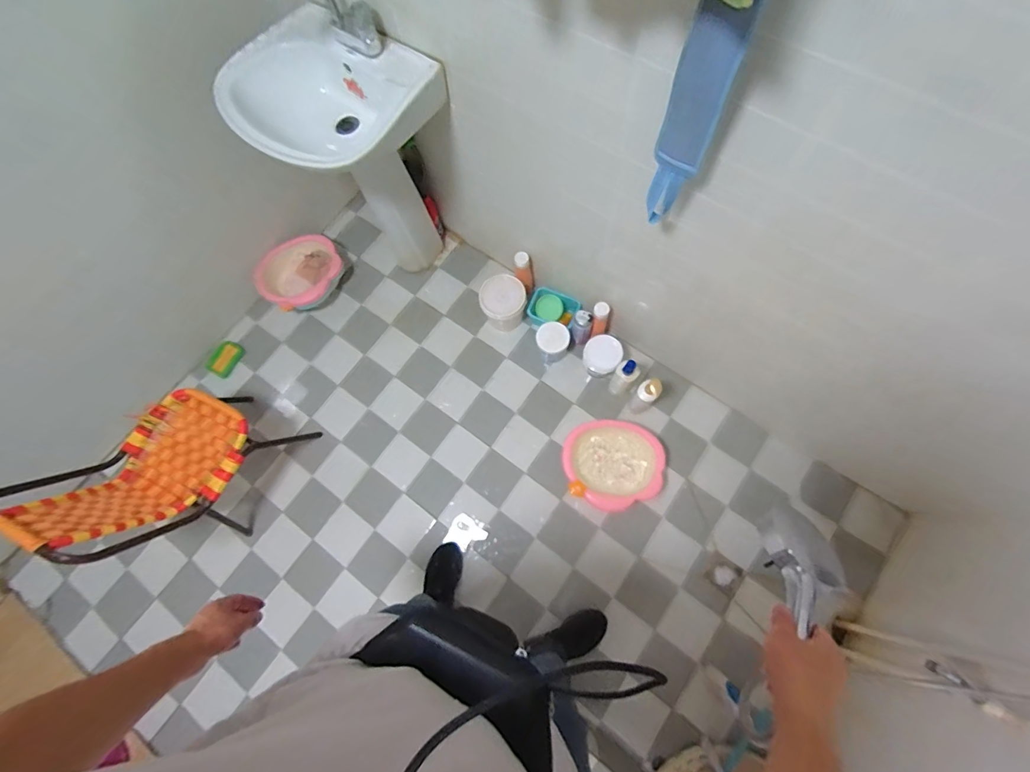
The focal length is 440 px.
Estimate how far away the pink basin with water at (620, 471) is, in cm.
150.7
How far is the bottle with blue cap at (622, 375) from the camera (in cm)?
146.7
